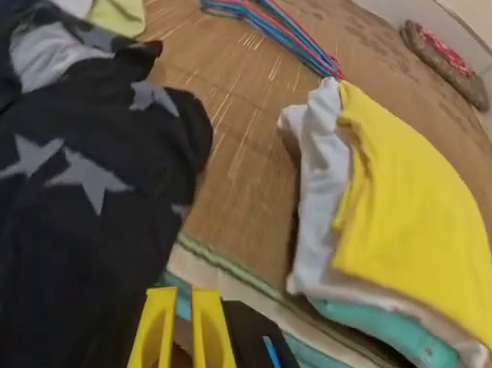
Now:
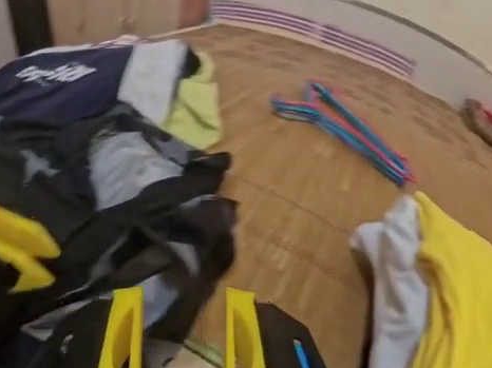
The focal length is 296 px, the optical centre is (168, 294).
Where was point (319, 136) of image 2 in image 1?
[247, 31]
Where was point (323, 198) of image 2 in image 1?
[249, 84]
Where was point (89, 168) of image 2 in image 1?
[10, 60]
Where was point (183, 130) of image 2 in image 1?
[105, 20]
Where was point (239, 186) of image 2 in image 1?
[166, 71]
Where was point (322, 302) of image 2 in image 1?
[250, 174]
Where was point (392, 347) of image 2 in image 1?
[318, 200]
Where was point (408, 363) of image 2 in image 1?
[334, 210]
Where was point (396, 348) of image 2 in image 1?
[322, 200]
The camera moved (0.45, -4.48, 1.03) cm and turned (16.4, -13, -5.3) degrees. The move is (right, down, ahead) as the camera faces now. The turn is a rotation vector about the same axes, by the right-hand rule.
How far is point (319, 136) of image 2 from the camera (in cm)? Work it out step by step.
Match in image 1: (247, 31)
Lens distortion: too large to triangulate
Depth: about 52.7 cm
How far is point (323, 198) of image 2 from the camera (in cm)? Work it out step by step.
Match in image 1: (249, 84)
Lens distortion: too large to triangulate
Depth: about 40.6 cm
